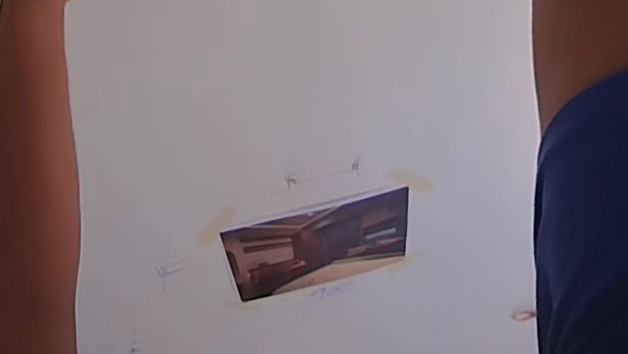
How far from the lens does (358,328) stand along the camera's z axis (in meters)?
1.07

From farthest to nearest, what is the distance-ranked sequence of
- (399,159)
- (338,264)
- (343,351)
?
(343,351) > (338,264) > (399,159)

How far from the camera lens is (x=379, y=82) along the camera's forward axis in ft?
2.59

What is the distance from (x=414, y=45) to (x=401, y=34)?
2.8 cm

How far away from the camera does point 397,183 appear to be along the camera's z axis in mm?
870

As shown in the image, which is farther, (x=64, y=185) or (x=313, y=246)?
(x=313, y=246)

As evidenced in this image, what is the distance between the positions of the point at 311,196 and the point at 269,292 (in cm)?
23.7

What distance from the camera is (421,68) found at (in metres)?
0.82

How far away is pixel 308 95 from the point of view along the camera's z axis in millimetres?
775

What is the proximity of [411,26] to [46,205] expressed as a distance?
1.766 ft

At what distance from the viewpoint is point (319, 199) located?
82.6cm

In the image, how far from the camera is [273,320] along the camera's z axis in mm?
1081

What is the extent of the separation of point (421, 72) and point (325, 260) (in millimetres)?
340

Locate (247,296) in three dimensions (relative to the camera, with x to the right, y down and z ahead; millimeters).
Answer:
(-113, 202, 974)

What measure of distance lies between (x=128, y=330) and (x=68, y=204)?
588mm

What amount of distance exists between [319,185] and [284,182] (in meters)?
0.05

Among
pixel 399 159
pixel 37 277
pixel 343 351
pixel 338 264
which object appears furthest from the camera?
pixel 343 351

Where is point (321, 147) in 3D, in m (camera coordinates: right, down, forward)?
(0.010, -0.040, 0.794)

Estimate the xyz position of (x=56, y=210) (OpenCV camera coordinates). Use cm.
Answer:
(-19.4, 2.5, 43.4)

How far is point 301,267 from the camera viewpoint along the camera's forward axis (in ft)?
3.11

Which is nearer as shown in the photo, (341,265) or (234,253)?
(234,253)

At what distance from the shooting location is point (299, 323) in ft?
3.57
